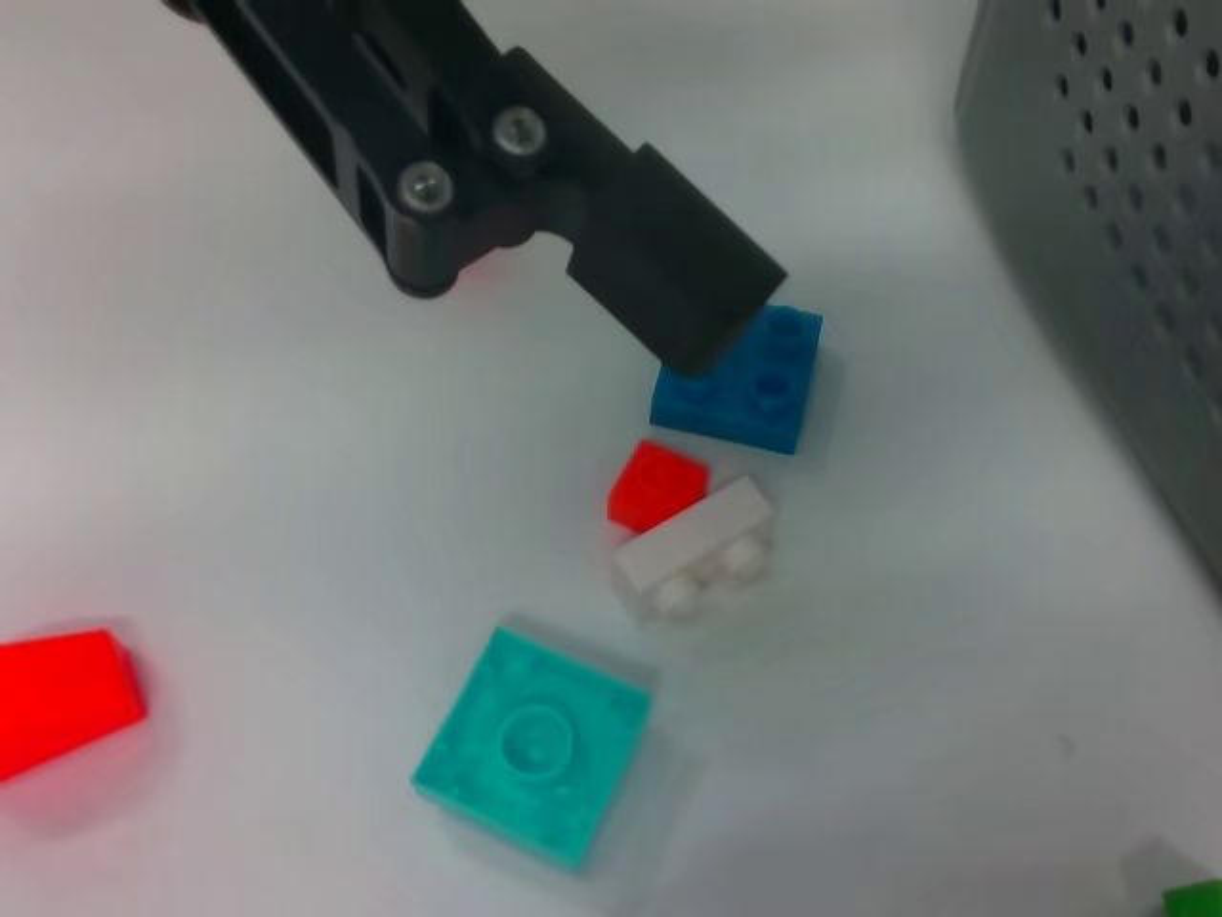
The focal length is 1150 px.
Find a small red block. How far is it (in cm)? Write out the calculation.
Position in the image: (657, 486)
Edge pixels: (638, 531), (678, 451)
Apparent size = √((678 - 638)² + (531 - 451)²) = 89 px
True size ≈ 1.8 cm
Distance = focal length · true size / apparent size = 1150 · 1.8 / 89 = 23.3 cm
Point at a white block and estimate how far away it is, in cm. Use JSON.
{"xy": [695, 554], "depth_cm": 21.6}
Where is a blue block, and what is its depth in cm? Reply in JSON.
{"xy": [745, 381], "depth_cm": 24.0}
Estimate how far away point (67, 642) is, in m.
0.207
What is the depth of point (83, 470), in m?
0.238
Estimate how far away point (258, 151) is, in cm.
28.4
